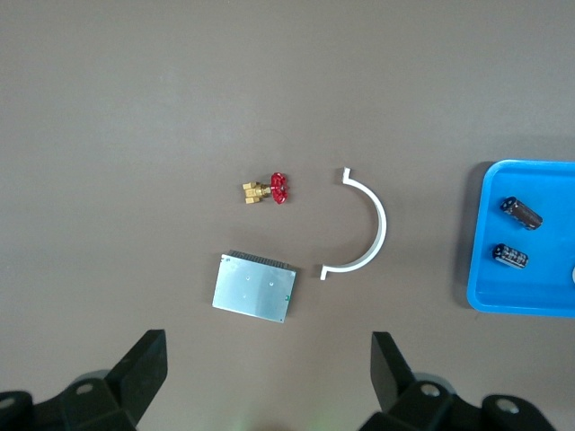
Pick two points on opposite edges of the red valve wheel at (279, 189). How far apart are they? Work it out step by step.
True size ≈ 5.0 cm
Opposite edges: (279, 172), (279, 203)
Size in pixels = 203 - 172 = 31 px
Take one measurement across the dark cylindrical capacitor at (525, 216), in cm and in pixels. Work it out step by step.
True size ≈ 6.9 cm
Opposite edges: (504, 200), (538, 226)
Size in pixels = √((538 - 504)² + (226 - 200)²) = 43 px
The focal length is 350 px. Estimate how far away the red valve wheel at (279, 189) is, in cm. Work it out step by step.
Distance from the camera = focal length · true size / size in pixels = 350 · 5.0 / 31 = 56.5 cm
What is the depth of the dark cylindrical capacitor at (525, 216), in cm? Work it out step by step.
Distance from the camera = focal length · true size / size in pixels = 350 · 6.9 / 43 = 56.2 cm
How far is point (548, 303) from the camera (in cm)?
61.3
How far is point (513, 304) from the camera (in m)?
0.605
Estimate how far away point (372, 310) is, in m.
0.642
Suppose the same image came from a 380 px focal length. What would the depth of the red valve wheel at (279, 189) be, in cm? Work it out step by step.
Distance from the camera = focal length · true size / size in pixels = 380 · 5.0 / 31 = 61.3 cm
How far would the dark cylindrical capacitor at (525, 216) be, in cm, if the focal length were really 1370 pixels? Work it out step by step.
Distance from the camera = focal length · true size / size in pixels = 1370 · 6.9 / 43 = 219.8 cm
